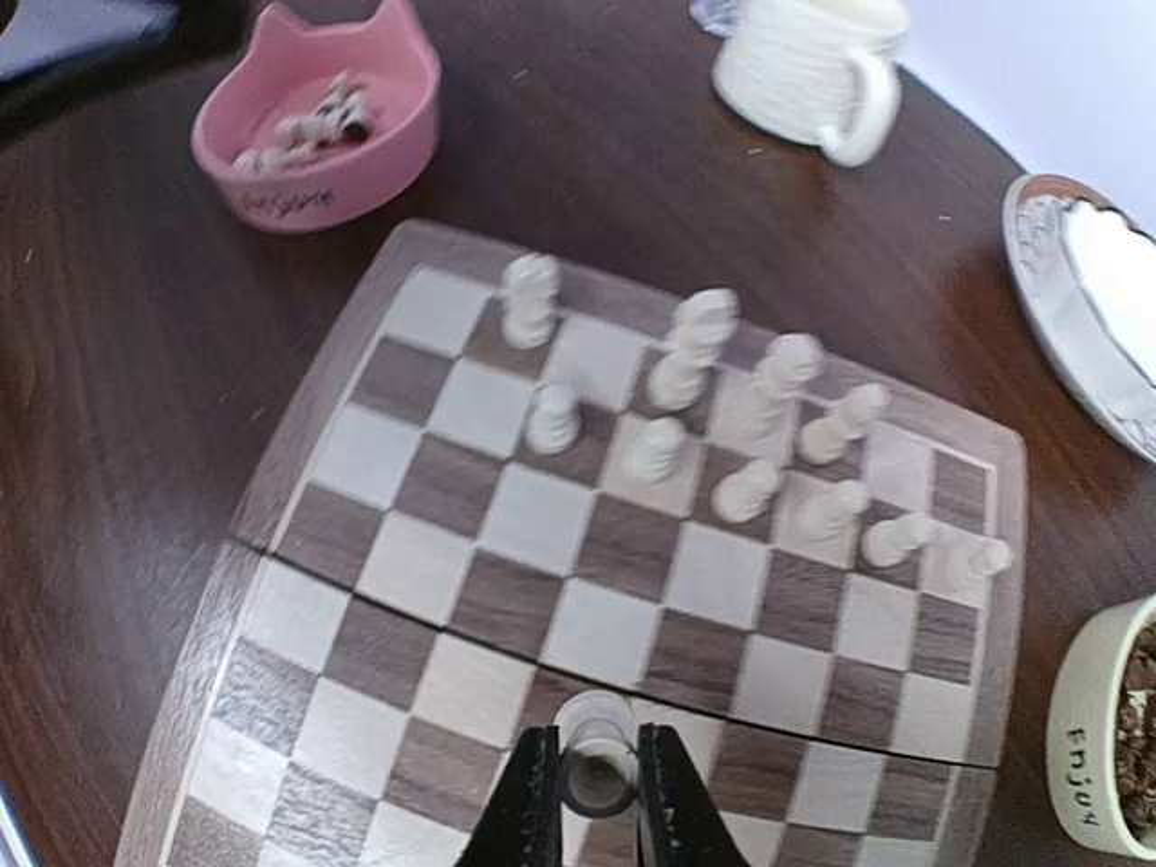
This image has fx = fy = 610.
<question>Distance of the pawn at 551,428 from the lens, in cm?</question>
<answer>19.9</answer>
<question>What's the spatial distance between the pawn at 551,428 and the board at 459,578, in cm?</question>
<answer>5.6</answer>
<question>I'm trying to figure out if the board or the pink cat bowl is closer to the camera. Which?</question>
<answer>board</answer>
<question>wondering how long the pawn at 551,428 is
(Unit: cm)</question>
<answer>2.4</answer>
<question>narrower than 4cm, the pawn at 551,428? (yes/no)</question>
<answer>yes</answer>
